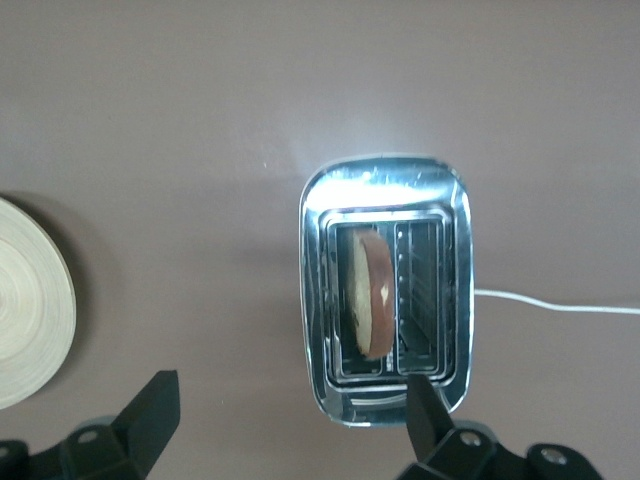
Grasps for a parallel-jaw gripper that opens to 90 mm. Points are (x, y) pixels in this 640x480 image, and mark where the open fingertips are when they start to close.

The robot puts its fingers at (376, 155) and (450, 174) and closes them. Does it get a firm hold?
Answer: No

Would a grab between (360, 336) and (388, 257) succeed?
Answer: No

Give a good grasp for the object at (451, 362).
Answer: [[291, 309], [397, 314]]

